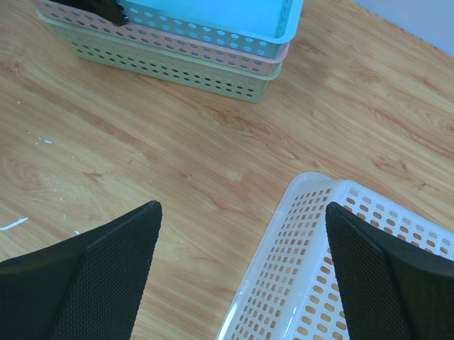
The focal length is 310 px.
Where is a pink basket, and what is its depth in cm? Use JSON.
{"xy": [143, 35], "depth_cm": 33.5}
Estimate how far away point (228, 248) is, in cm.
37.8
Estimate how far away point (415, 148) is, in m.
0.474
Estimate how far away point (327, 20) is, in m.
0.532
